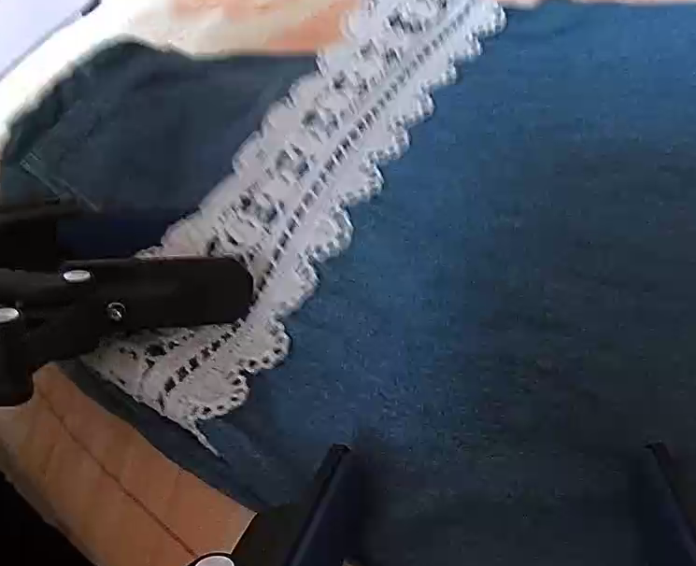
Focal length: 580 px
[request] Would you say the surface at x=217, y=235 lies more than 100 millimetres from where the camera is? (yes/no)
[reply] Yes
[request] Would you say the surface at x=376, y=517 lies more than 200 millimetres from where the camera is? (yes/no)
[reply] No
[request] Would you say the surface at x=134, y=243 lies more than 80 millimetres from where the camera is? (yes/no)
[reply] Yes
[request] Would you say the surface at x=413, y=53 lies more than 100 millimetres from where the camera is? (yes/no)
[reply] Yes
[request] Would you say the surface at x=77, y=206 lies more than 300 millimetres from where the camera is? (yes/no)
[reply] No
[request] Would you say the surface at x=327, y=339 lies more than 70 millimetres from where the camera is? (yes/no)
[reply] Yes
